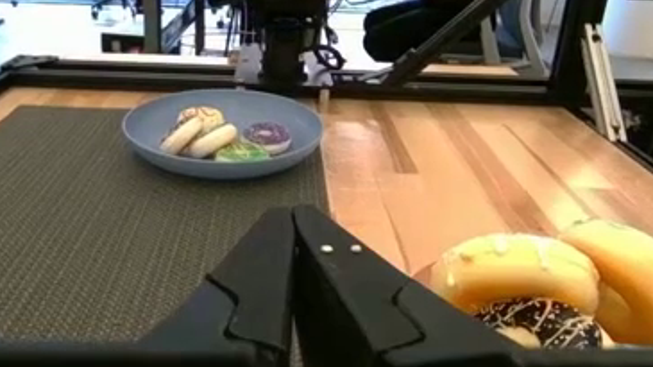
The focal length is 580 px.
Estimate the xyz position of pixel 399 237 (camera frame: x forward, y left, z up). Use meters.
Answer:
(0.468, -0.055, -0.041)

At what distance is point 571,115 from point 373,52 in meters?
2.061

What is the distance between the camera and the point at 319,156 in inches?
23.35

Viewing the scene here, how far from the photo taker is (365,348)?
0.213 ft

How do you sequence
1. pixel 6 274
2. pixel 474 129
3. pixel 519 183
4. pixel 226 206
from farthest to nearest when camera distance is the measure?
1. pixel 474 129
2. pixel 519 183
3. pixel 226 206
4. pixel 6 274

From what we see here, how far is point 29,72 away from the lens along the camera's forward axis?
737mm

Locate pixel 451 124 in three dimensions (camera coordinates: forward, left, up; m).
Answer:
(0.718, -0.147, 0.072)

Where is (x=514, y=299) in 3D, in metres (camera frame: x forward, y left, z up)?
(0.314, -0.093, -0.058)

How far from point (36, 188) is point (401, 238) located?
0.311 m

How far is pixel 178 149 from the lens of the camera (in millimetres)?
528

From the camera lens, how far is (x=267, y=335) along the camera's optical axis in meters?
0.062

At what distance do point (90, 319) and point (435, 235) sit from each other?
10.44 inches

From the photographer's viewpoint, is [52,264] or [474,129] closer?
[52,264]

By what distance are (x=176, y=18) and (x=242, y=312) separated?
3.264 meters

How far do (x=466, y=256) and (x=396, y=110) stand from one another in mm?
447

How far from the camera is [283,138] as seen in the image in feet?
1.909

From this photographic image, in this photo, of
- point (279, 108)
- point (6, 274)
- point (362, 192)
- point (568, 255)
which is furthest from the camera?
point (279, 108)

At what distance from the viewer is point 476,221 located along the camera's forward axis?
50.2cm

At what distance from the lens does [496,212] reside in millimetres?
519

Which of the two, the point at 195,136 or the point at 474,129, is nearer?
the point at 195,136

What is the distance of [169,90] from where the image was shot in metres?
0.757

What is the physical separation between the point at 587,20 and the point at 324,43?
1.069 feet
